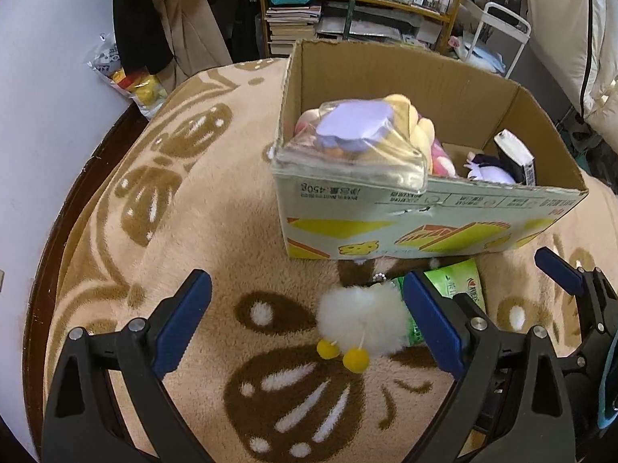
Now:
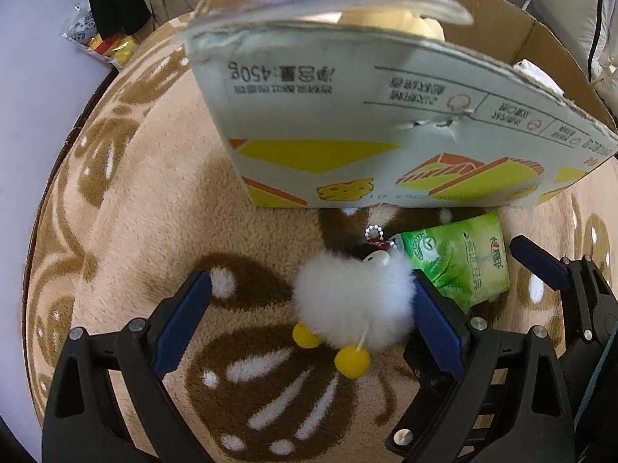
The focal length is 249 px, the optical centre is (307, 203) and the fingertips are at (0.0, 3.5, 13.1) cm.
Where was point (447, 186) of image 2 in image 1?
[432, 243]
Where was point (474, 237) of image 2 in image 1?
[454, 279]
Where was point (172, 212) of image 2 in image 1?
[222, 258]
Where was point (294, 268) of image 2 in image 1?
[318, 303]
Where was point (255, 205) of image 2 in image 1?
[289, 256]
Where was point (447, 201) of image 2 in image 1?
[434, 253]
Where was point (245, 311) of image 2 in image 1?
[279, 335]
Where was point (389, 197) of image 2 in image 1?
[389, 252]
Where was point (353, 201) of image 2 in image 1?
[363, 255]
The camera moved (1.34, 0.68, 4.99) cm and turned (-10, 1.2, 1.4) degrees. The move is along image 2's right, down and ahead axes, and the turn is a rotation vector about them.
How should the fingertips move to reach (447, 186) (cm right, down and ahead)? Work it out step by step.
In image 1: (432, 243)
Lens distortion: large, but it mostly cancels out here
Corrected for the turn = (432, 243) rotated by (10, -1.2, -1.4) degrees = (425, 196)
Disparity in x = 425 - 447 = -22 px
Pixels from centre = 425 - 307 = 118 px
Depth = (focal length * move right - pixels from centre * move ahead) / disparity = (249 * 1.34 - 118 * 4.99) / (-22) = (333.66 - 588.82) / (-22) = -255.16 / (-22) = 11.6 cm
Right of the camera ~ 7.4 cm
Down from the camera ~ -0.9 cm
Offset = (right, down, depth) - fingertips = (7.4, -0.9, 11.6) - (0.0, 3.5, 13.1) = (7.4, -4.4, -1.5) cm
Between the fingers? no
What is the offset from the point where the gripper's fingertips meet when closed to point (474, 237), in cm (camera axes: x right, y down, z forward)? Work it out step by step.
In image 1: (454, 279)
Lens distortion: large, but it mostly cancels out here
Corrected for the turn = (454, 279) rotated by (10, -1.2, -1.4) degrees = (443, 230)
Disparity in x = 443 - 474 = -31 px
Pixels from centre = 443 - 307 = 136 px
Depth = (focal length * move right - pixels from centre * move ahead) / disparity = (249 * 1.34 - 136 * 4.99) / (-31) = (333.66 - 678.64) / (-31) = -344.98 / (-31) = 11.1 cm
Right of the camera ~ 9.0 cm
Down from the camera ~ 1.9 cm
Offset = (right, down, depth) - fingertips = (9.0, 1.9, 11.1) - (0.0, 3.5, 13.1) = (9.0, -1.6, -2.0) cm
Between the fingers? no
